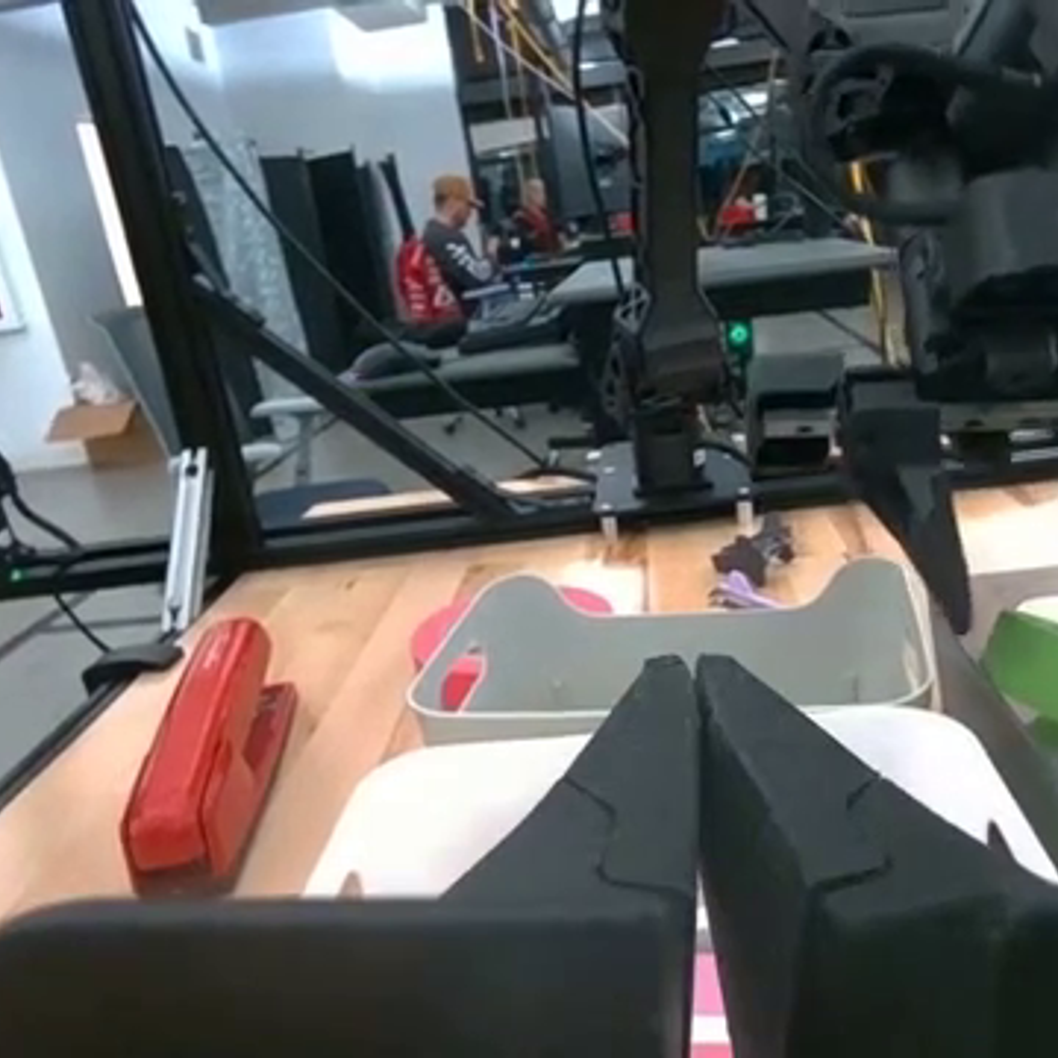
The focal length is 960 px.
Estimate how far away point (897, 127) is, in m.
0.378
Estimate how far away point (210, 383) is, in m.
0.743
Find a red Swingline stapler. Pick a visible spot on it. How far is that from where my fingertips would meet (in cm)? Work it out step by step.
Where the fingertips would meet: at (699, 697), depth ≈ 10.9 cm
Red Swingline stapler: at (210, 765), depth ≈ 41.0 cm
Forward = object depth − fingertip depth = 41.0 − 10.9 = 30.1 cm
Right of the fingertips ≈ -18.2 cm
Down from the fingertips ≈ 8.1 cm
Total distance = √(forward² + right² + down²) = √(30.1² + (-18.2)² + 8.1²) = 36.1 cm
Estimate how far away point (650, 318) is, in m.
0.686
